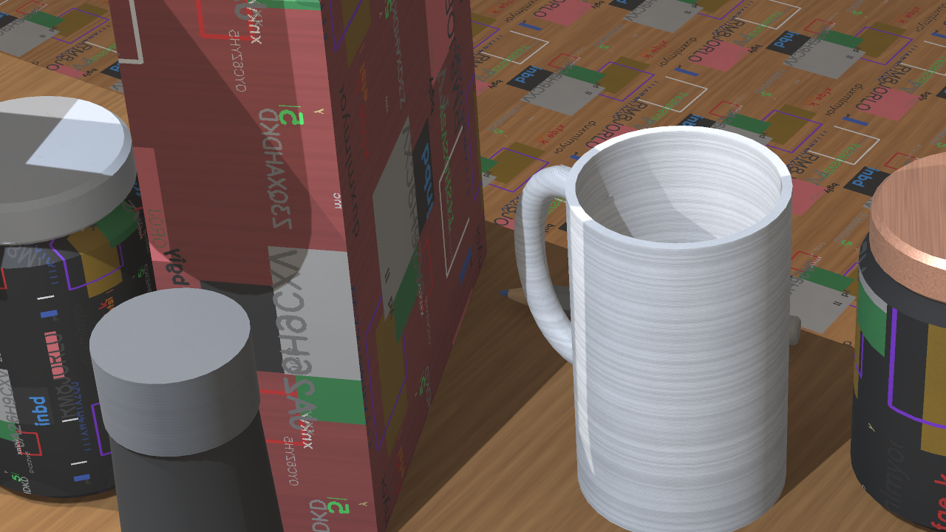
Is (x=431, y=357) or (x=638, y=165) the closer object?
(x=638, y=165)

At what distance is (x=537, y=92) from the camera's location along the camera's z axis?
2198 mm

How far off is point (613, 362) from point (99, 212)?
0.528 ft

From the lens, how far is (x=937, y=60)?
2.204 meters

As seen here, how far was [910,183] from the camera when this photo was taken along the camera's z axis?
0.698m

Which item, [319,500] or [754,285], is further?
[319,500]

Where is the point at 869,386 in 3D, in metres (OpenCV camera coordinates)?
(0.120, 0.036, 0.708)

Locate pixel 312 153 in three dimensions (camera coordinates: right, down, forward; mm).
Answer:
(-44, -31, 649)

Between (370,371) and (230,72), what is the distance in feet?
0.366

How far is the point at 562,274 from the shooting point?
2.777ft

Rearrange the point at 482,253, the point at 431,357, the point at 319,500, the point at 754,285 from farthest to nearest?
the point at 482,253 > the point at 431,357 > the point at 319,500 > the point at 754,285

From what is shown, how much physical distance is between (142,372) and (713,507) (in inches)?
12.82

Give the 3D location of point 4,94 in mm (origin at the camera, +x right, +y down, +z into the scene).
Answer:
(-195, -72, 977)

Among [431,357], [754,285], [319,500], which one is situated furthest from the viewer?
[431,357]

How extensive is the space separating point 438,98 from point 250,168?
0.402 ft

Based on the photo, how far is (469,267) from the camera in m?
0.831

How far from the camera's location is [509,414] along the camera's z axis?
782 millimetres

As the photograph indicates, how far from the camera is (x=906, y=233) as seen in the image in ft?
2.219

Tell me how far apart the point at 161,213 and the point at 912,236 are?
216mm

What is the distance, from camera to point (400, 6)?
706 millimetres

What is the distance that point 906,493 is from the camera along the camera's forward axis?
2.339 feet

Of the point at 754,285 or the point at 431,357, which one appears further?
the point at 431,357

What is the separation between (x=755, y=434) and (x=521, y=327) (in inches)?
5.24
